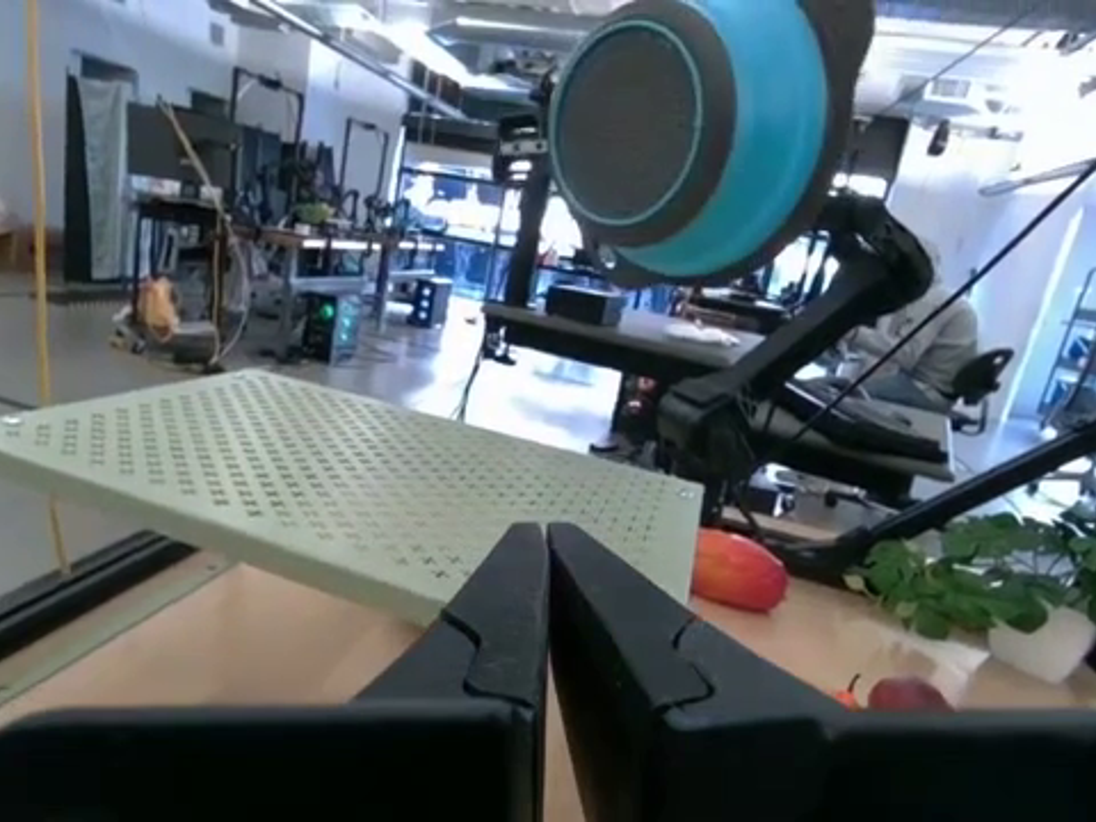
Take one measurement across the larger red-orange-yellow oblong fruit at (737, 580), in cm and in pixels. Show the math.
Actual span ≈ 5.8 cm
Opposite edges: (731, 606), (748, 540)
Span in the image = √((748 − 731)² + (606 − 540)²) = 68 px
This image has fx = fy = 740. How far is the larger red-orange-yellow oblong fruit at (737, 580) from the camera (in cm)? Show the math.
Depth = focal length × actual span ÷ span in the image = 740 × 5.8 ÷ 68 = 63.1 cm
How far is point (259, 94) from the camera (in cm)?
509.2
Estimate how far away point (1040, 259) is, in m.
4.270
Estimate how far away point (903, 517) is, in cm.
70.1
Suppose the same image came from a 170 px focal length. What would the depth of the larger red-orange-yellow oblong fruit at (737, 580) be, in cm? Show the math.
Depth = focal length × actual span ÷ span in the image = 170 × 5.8 ÷ 68 = 14.5 cm
